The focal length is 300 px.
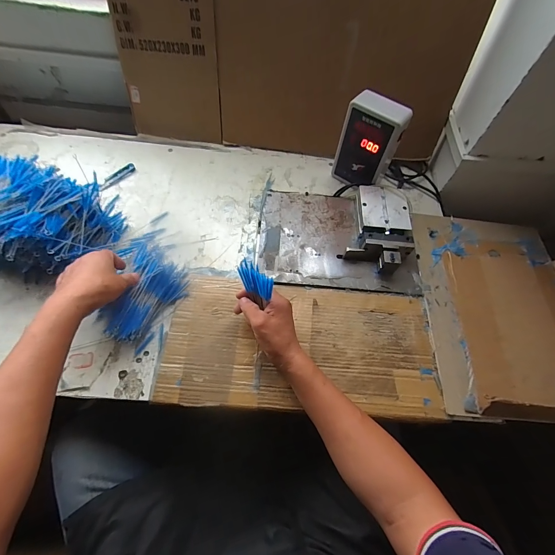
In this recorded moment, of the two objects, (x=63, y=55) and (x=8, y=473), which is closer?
(x=8, y=473)

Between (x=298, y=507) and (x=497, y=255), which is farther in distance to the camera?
(x=497, y=255)

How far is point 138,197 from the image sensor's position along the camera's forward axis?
0.65 meters

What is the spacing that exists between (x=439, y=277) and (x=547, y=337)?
0.22m

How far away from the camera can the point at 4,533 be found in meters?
0.23

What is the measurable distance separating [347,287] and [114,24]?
74.3 cm

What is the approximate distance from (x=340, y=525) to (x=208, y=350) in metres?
0.33

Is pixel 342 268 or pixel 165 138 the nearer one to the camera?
pixel 342 268

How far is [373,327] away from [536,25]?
0.55 m

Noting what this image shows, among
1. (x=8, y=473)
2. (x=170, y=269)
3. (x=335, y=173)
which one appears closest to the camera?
(x=8, y=473)

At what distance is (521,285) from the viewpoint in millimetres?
589

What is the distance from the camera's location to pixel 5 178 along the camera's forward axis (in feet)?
1.62

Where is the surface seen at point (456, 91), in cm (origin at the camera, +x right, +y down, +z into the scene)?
(39.0, -40.4, 64.5)

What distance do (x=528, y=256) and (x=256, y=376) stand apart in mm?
631

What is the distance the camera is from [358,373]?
48.7cm

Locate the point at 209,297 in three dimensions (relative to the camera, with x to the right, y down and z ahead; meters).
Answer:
(-0.123, 0.036, 0.534)

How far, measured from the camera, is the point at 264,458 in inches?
20.61

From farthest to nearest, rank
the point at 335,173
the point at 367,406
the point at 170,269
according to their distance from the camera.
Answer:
the point at 335,173 > the point at 170,269 > the point at 367,406

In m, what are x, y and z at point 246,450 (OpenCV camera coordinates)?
(-0.056, 0.309, 0.530)

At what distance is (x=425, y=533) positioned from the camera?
31.1 cm

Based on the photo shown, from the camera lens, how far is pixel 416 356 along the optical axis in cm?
50.7

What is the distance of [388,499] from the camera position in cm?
34.9

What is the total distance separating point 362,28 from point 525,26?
0.884 feet
